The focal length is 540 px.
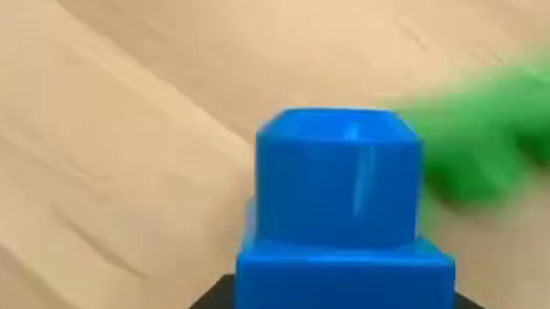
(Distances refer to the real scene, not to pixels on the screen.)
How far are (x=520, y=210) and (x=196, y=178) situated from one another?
0.387ft

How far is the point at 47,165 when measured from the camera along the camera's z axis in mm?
218

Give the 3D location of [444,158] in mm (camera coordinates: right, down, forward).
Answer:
(51, 1, 163)

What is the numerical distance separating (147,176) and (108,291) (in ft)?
0.157

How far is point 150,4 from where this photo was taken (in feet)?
0.707

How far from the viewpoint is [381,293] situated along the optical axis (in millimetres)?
74

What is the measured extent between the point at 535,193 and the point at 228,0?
13.2 centimetres

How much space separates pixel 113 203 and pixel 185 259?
0.119 feet

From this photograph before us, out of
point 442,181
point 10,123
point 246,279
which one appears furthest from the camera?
point 10,123

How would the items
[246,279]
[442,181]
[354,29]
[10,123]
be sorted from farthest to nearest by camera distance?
[10,123]
[354,29]
[442,181]
[246,279]

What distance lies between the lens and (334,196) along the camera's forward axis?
7.8cm

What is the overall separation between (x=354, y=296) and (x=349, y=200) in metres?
0.014

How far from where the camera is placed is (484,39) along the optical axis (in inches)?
7.63

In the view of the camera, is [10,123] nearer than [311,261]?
No

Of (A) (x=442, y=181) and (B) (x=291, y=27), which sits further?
(B) (x=291, y=27)

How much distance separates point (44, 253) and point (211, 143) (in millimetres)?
82

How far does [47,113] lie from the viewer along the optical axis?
8.64 inches

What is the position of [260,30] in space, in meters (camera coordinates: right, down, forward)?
(-0.006, -0.046, 0.207)

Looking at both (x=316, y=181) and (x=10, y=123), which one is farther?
(x=10, y=123)

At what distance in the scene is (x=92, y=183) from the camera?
21.4cm

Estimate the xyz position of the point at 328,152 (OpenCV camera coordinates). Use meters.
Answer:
(0.008, 0.000, 0.078)

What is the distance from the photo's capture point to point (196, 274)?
0.671ft

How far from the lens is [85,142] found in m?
0.216
